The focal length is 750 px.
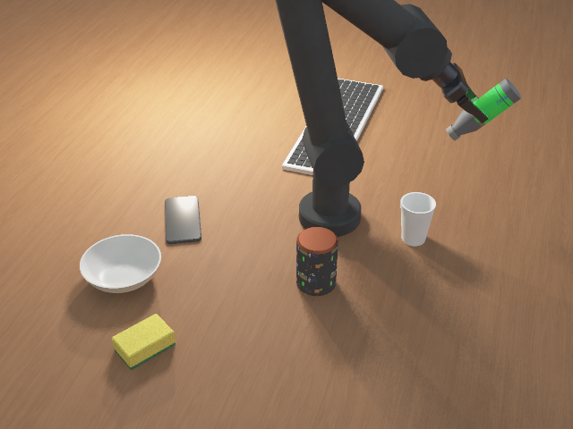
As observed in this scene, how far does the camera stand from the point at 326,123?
135.5 centimetres

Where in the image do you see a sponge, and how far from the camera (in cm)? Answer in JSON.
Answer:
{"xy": [143, 341], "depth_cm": 123.6}

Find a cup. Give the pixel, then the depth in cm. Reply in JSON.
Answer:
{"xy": [414, 220], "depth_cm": 142.7}

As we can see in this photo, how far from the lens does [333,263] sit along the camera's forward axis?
1.329 m

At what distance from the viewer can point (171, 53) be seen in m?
2.144

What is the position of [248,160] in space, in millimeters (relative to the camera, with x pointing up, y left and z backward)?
(124, 87, -1714)

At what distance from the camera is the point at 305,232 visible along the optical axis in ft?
4.388

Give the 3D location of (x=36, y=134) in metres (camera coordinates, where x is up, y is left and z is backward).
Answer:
(0.194, 0.605, -1.804)

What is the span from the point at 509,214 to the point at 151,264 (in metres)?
0.740

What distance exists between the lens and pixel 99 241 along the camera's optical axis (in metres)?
1.423

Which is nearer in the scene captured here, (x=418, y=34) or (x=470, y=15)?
(x=418, y=34)

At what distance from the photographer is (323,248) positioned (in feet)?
4.275

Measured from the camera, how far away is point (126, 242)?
1.441 metres

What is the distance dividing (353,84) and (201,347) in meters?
0.950

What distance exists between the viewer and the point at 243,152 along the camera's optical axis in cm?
174.0

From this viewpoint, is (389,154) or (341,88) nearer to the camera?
(389,154)

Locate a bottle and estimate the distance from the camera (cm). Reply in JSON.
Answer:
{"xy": [487, 106], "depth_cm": 142.3}

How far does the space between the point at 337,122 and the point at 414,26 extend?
216mm

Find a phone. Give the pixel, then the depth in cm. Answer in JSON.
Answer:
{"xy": [182, 220], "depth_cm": 152.9}

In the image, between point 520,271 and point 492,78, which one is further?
point 492,78

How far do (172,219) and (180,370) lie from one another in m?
0.393
